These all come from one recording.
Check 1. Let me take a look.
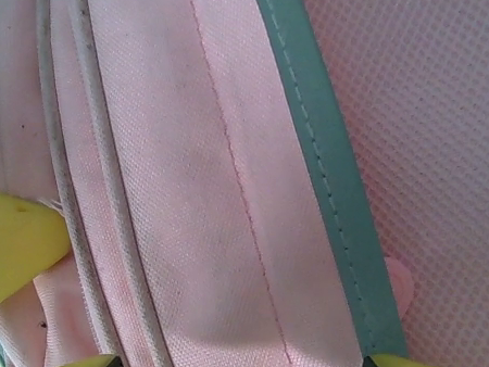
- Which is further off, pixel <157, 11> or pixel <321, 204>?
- pixel <157, 11>
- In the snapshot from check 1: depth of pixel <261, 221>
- 3.8 inches
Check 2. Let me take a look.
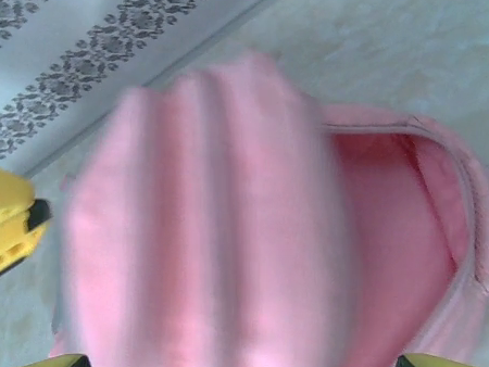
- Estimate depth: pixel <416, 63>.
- 16.6 inches
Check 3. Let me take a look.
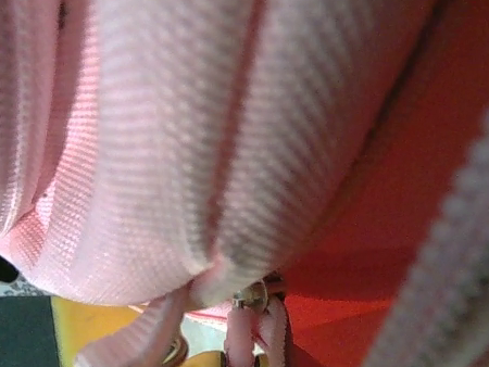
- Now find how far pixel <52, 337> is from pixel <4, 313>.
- 0.9 inches
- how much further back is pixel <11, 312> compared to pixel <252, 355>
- 2.4 inches
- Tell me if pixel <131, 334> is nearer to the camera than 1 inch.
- no
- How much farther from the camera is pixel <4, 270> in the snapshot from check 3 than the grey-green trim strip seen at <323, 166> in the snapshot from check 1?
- 4.4 inches
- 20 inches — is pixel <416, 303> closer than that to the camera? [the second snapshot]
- yes
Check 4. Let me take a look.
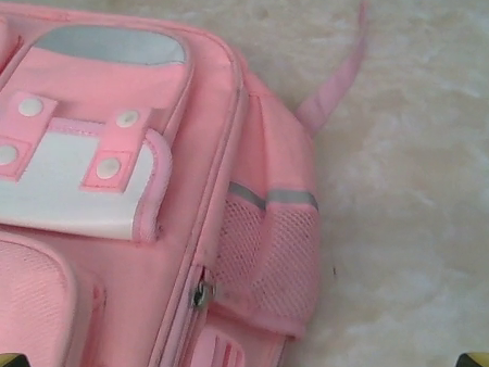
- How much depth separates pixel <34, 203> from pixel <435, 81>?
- 7.3 inches
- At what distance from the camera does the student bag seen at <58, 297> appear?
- 6.9 inches
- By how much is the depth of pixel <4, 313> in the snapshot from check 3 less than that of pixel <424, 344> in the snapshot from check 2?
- 5.6 inches
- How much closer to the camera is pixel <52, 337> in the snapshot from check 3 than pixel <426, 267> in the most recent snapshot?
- 6.6 inches
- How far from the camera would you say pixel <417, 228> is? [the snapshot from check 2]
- 13.4 inches
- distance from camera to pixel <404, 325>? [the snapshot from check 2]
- 12.2 inches
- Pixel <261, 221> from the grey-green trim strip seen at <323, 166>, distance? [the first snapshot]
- 0.8 inches
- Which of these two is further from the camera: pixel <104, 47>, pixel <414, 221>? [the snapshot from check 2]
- pixel <104, 47>
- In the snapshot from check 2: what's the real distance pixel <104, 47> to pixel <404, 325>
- 21.3 inches
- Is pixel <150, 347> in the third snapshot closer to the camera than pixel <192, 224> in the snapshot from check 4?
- yes
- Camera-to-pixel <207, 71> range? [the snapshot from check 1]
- 4.1 inches
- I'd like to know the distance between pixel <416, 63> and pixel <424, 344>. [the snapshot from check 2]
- 10.5 inches
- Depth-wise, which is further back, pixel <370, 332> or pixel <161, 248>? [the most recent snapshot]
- pixel <370, 332>
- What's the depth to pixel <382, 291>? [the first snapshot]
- 3.3 inches
